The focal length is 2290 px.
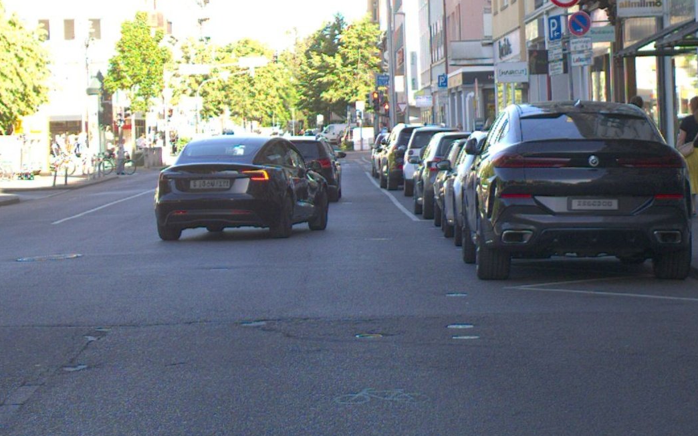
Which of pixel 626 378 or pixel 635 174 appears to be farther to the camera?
pixel 635 174

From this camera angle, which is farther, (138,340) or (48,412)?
(138,340)

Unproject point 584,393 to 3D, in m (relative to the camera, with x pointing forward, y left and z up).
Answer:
(12.68, -1.30, -0.96)

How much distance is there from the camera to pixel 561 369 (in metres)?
13.9

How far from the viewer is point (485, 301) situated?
19410mm

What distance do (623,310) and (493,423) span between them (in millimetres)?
7012

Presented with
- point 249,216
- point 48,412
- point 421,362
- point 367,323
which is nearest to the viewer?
point 48,412

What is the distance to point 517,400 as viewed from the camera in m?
12.4

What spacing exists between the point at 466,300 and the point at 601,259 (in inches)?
77.3

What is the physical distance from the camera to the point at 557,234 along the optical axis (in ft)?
67.7

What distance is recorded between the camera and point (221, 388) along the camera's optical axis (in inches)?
519

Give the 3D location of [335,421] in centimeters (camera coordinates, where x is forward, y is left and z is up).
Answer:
(1165, 7, -102)

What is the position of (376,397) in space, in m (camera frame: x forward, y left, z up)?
(12.69, -0.15, -0.99)

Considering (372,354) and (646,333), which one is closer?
(372,354)

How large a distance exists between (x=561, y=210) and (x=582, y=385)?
7.69 m

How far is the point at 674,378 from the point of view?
13.4 meters

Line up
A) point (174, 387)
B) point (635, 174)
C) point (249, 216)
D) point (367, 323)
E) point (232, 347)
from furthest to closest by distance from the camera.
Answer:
point (249, 216)
point (635, 174)
point (367, 323)
point (232, 347)
point (174, 387)

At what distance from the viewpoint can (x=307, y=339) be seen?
16367 mm

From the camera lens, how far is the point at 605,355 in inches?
586

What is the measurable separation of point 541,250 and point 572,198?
562 mm

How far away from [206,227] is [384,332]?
47.3 feet

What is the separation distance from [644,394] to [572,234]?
27.0ft

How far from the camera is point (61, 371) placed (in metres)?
14.4
